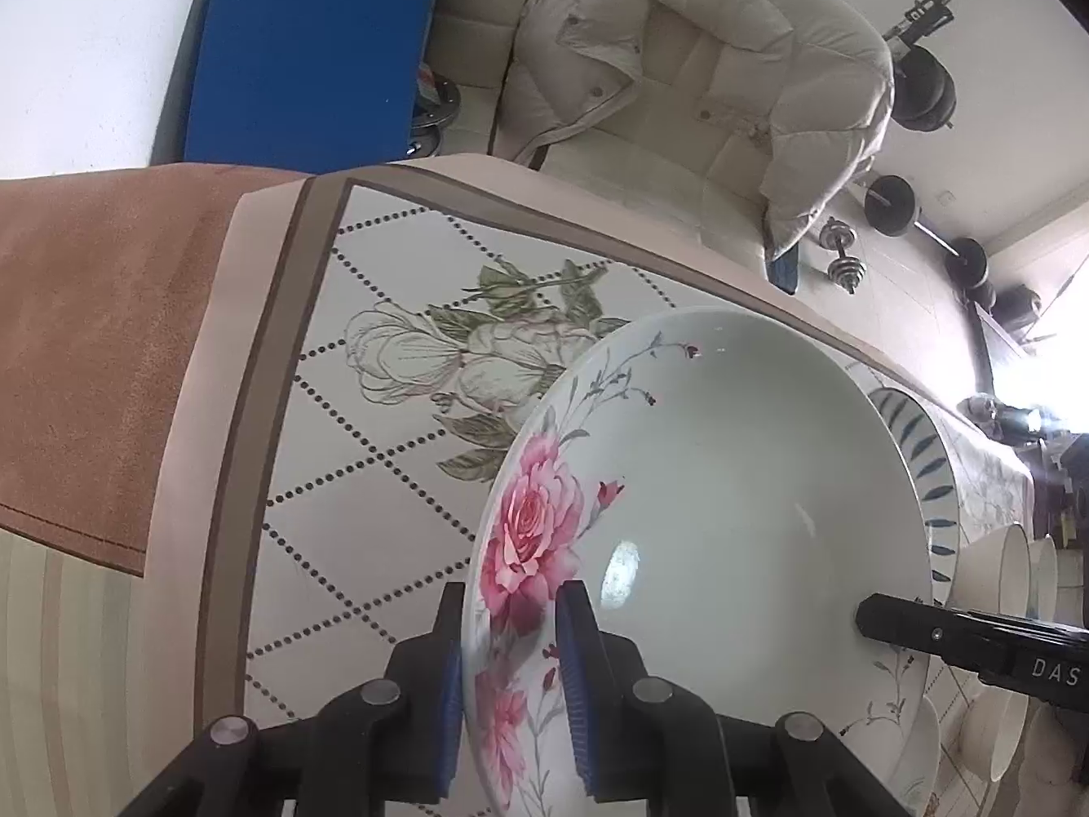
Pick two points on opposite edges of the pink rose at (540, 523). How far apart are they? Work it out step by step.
Real span ≈ 4.3 cm
Edge pixels: (513, 628), (558, 456)
Span in pixels = √((558 - 513)² + (628 - 456)²) = 178 px
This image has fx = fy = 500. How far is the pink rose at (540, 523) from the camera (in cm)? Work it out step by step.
Distance from the camera = focal length × real span / span in pixels = 500 × 4.3 / 178 = 12.1 cm
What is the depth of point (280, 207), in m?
0.204
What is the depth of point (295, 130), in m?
0.464
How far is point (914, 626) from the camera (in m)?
0.135
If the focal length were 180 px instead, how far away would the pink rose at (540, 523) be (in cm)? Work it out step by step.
Distance from the camera = focal length × real span / span in pixels = 180 × 4.3 / 178 = 4.3 cm
